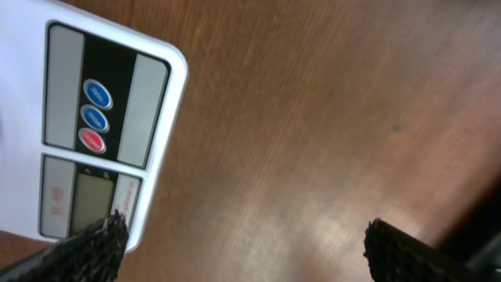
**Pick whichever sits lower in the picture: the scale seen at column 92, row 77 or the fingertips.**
The fingertips

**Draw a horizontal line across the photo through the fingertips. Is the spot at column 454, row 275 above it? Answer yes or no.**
No

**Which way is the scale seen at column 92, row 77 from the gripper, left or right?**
Left

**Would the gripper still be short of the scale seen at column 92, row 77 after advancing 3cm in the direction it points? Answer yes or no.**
Yes

